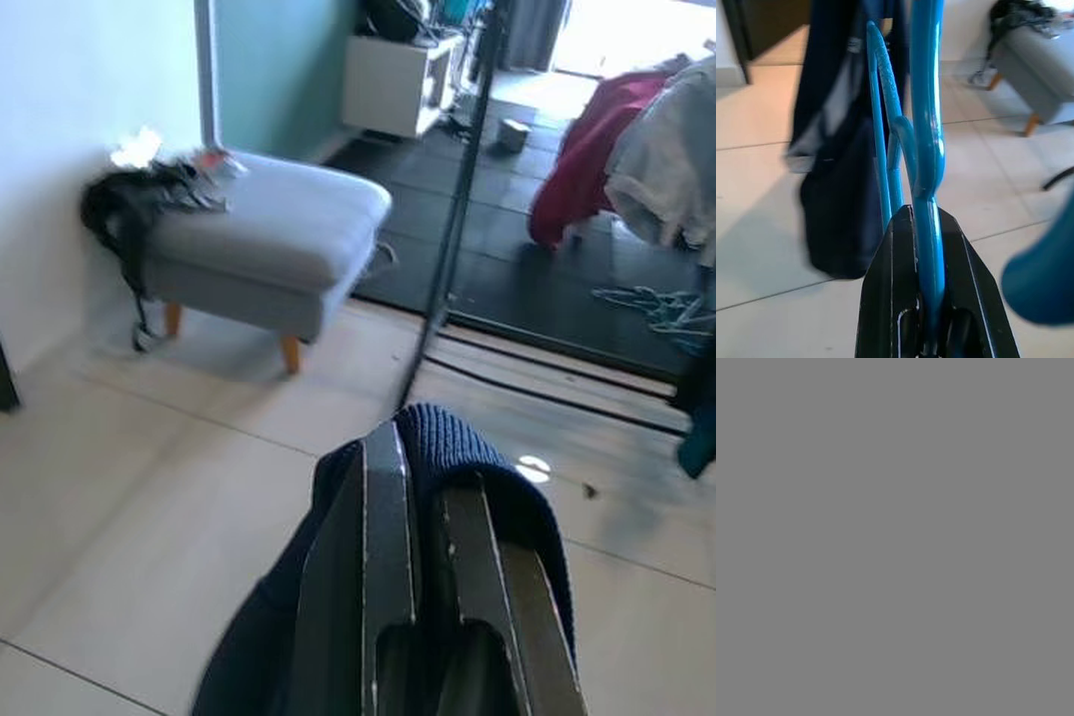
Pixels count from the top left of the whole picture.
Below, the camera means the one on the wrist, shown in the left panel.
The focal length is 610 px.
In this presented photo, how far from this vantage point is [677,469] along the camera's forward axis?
1245 mm

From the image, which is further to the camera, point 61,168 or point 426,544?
point 61,168

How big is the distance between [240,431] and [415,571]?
3.702 feet

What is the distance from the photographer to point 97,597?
89.6cm

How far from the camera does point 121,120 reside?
1178mm

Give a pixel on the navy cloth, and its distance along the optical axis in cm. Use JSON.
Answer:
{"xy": [466, 464], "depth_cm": 7.5}

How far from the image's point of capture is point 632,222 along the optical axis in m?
0.934

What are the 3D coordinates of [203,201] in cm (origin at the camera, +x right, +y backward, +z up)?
(-30.4, -118.2, 30.8)

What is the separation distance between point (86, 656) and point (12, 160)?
0.774m

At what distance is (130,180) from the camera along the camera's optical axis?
44.89 inches

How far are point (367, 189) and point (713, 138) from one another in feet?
2.304

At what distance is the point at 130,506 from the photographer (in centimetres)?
101.1

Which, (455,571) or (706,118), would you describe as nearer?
(455,571)

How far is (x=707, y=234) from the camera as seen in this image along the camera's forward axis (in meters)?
1.004

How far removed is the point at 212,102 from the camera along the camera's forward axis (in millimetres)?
1431

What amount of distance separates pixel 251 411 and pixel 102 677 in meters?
0.534

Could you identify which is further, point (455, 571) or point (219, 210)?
point (219, 210)

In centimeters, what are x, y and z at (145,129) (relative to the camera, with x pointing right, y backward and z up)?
(-44.3, -124.9, 47.8)
